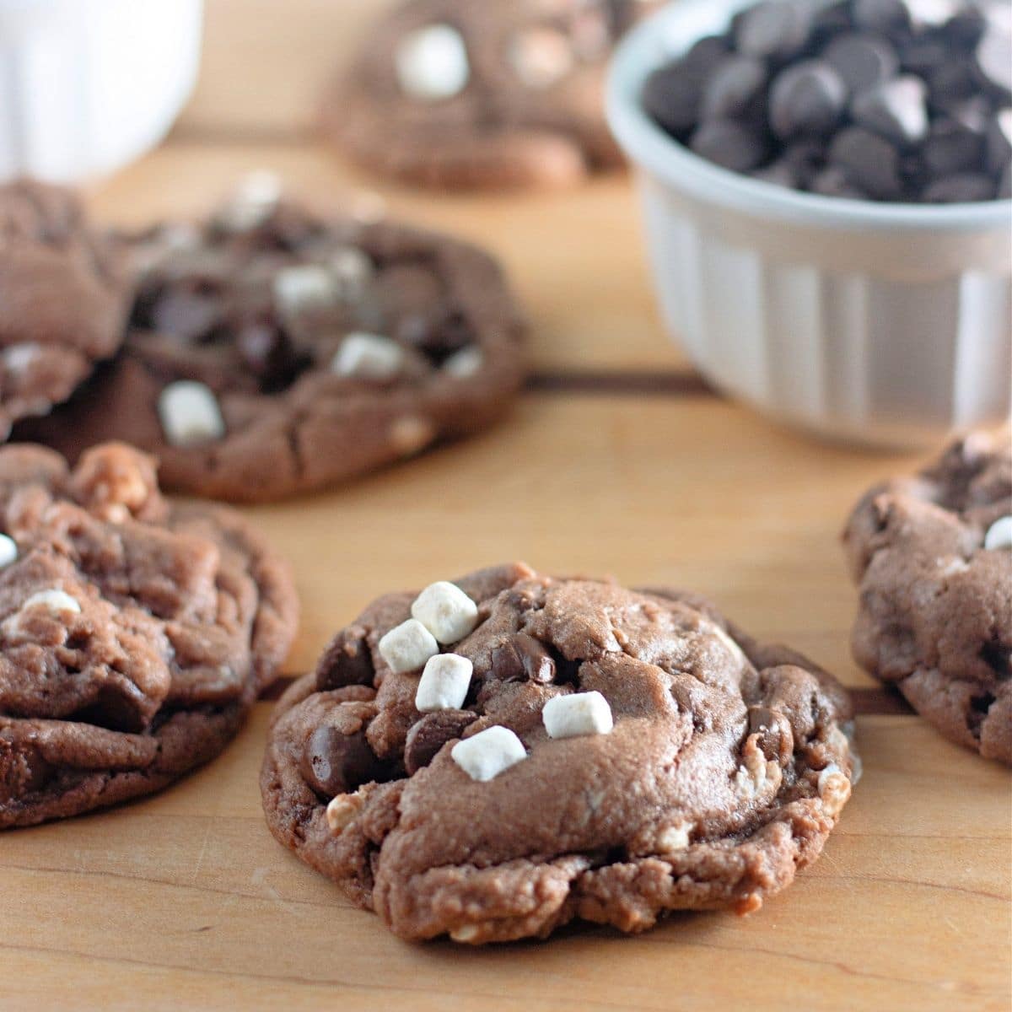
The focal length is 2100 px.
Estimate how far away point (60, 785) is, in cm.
26.7
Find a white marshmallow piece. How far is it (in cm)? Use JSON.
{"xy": [489, 753], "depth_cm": 25.2}
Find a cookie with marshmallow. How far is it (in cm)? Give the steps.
Position in the image: (552, 757)
Edge pixels: (265, 761), (852, 757)
Span in pixels = sqrt((852 - 265)^2 + (761 - 757)^2) = 587 px
True span ≈ 7.2 cm
Distance from the camera = focal length * true span / span in pixels = 2100 * 7.2 / 587 = 25.8 cm
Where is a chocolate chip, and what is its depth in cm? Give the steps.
Position in the image: (338, 762)
Edge pixels: (302, 758), (384, 767)
Span in pixels = sqrt((384 - 302)^2 + (767 - 758)^2) = 82 px
True span ≈ 1.0 cm
Distance from the camera = focal length * true span / span in pixels = 2100 * 1.0 / 82 = 25.6 cm
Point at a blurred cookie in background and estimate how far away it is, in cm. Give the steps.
Position in the image: (295, 348)
Edge pixels: (16, 433), (518, 315)
Span in pixels = sqrt((518 - 16)^2 + (433 - 315)^2) = 516 px
True span ≈ 8.4 cm
Distance from the camera = focal length * true span / span in pixels = 2100 * 8.4 / 516 = 34.2 cm
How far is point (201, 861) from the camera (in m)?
0.263
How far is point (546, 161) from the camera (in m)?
0.423
